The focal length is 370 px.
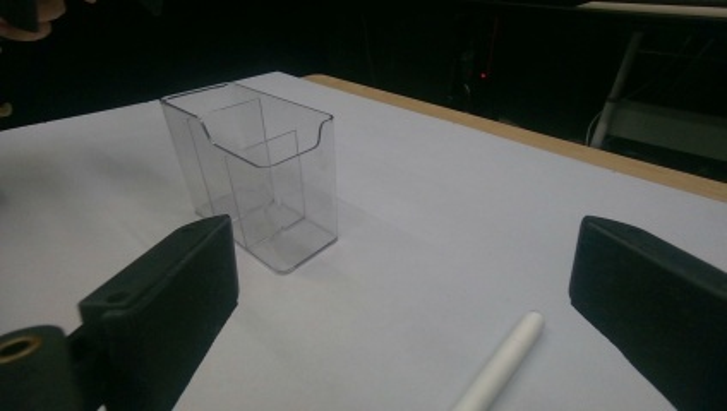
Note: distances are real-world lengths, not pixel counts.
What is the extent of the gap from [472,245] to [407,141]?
0.20 meters

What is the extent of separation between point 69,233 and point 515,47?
204.0 cm

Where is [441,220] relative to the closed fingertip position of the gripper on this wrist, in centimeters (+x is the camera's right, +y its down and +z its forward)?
(5.9, 0.6, 20.9)

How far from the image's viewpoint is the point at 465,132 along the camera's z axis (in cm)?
47.9

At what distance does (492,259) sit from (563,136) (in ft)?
5.73

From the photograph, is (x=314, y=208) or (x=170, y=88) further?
(x=170, y=88)

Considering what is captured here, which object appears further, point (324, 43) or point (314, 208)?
point (324, 43)

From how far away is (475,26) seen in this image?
198.8 cm

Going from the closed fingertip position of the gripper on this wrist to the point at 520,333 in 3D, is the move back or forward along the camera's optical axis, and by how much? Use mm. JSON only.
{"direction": "forward", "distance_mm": 97}

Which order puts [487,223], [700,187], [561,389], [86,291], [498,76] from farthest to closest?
[498,76]
[700,187]
[487,223]
[86,291]
[561,389]

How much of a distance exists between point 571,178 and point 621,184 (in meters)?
0.05

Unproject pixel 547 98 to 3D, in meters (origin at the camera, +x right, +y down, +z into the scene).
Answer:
(0.883, -0.512, 1.774)

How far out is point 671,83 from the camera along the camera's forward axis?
137.5 centimetres

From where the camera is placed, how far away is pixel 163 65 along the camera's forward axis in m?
0.94

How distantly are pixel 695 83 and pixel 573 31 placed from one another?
0.49m

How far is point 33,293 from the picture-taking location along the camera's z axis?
245 millimetres

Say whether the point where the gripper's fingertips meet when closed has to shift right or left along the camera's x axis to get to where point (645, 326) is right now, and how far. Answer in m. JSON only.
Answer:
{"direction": "right", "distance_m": 0.046}

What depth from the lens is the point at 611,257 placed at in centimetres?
7.9

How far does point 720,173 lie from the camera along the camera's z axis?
1537mm

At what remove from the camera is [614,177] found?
383 millimetres

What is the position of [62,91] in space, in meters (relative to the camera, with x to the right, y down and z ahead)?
(-0.644, -0.244, 0.793)

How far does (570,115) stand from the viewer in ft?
5.54

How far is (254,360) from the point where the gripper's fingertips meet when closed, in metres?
0.14

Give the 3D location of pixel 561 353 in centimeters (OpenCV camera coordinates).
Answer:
(11.4, 8.5, 21.2)

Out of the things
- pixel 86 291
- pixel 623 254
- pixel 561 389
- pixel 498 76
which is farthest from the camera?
pixel 498 76

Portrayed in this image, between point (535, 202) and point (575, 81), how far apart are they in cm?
159.5

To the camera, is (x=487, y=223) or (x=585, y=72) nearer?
(x=487, y=223)
